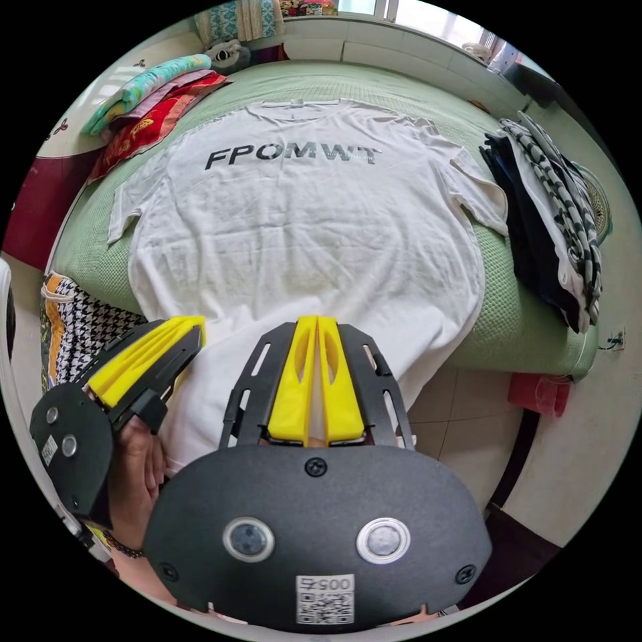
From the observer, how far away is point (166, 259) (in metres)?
0.205

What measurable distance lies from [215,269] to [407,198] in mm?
274

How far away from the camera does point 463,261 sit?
195 millimetres

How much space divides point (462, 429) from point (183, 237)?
1.076m

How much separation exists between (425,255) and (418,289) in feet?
0.149

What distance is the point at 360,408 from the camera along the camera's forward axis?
0.221ft

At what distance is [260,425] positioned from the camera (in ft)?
0.199

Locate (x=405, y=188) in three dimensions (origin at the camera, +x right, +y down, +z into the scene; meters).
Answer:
(0.119, -0.198, 0.211)

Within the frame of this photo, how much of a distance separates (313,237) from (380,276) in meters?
0.088

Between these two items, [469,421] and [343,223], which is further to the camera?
[469,421]

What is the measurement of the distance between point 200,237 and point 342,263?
0.645 ft

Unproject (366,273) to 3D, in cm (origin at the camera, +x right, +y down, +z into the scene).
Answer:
(4.7, -5.9, 19.7)

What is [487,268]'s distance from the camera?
201 millimetres

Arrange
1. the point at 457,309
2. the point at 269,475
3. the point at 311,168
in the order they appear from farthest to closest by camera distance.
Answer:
1. the point at 311,168
2. the point at 457,309
3. the point at 269,475

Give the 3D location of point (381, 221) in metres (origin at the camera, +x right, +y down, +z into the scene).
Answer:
(0.071, -0.129, 0.202)

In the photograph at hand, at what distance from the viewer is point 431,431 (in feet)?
2.042

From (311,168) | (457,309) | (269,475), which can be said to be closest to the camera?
(269,475)

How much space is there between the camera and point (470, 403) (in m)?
0.624

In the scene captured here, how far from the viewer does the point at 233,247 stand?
0.678ft

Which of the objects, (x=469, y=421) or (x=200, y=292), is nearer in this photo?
(x=200, y=292)

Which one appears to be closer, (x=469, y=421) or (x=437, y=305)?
(x=437, y=305)

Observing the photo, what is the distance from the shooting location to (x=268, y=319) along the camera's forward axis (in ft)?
0.638

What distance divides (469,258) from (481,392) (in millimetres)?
769
